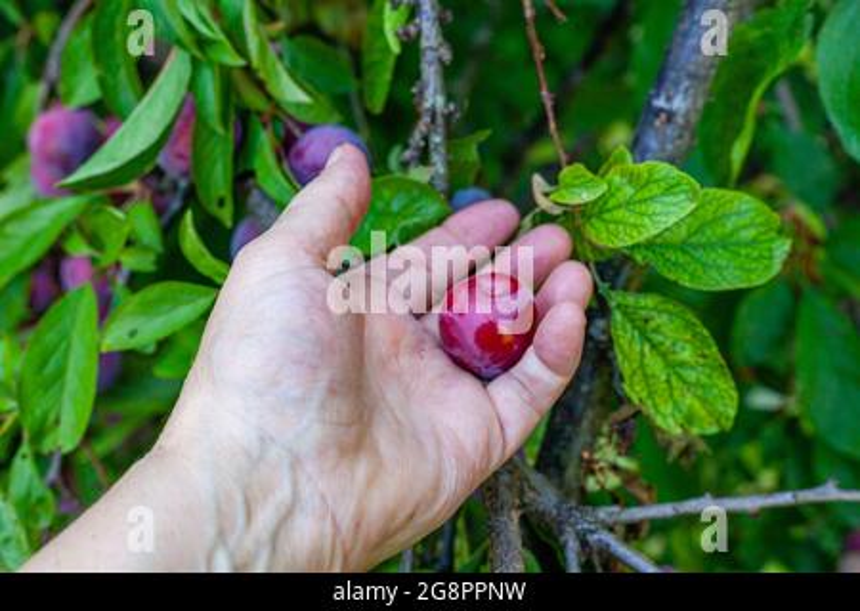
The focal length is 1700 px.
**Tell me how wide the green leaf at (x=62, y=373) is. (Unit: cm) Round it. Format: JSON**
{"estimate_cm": 3}

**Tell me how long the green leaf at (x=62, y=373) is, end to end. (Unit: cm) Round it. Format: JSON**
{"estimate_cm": 7}

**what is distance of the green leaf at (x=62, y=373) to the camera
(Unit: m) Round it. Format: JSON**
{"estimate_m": 0.73}

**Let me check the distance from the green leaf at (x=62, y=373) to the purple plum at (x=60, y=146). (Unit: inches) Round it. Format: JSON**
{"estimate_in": 5}

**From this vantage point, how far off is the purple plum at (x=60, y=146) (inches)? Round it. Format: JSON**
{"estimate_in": 31}

